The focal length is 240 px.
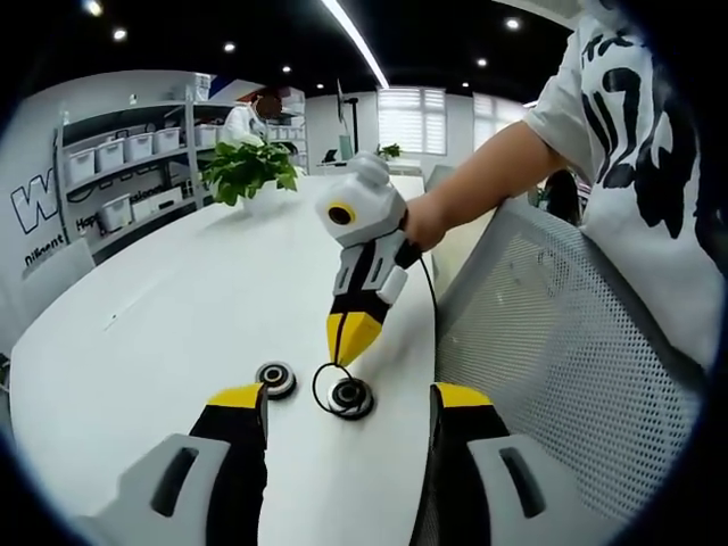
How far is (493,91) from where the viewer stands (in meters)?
3.433

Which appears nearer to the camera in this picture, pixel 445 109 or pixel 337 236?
pixel 337 236

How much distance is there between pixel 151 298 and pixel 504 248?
0.625 meters

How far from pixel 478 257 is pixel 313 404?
0.272 metres

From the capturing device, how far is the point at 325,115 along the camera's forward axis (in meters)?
4.557

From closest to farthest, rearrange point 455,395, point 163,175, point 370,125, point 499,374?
point 455,395, point 499,374, point 163,175, point 370,125

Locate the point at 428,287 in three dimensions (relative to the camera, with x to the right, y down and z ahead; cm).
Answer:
(11.7, 1.7, 39.2)

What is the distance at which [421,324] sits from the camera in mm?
314

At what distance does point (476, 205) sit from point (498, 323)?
0.492 feet

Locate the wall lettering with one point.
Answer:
[29, 205]

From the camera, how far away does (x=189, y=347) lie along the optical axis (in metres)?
0.268

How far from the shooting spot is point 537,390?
139 millimetres

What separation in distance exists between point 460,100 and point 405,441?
19.240 ft

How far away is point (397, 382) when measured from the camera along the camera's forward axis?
9.30 inches

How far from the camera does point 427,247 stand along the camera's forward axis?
281 millimetres

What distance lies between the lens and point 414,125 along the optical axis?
14.515 ft

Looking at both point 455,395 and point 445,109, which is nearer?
point 455,395

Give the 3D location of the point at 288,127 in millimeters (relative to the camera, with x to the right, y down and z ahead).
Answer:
(-1205, -2575, 3456)
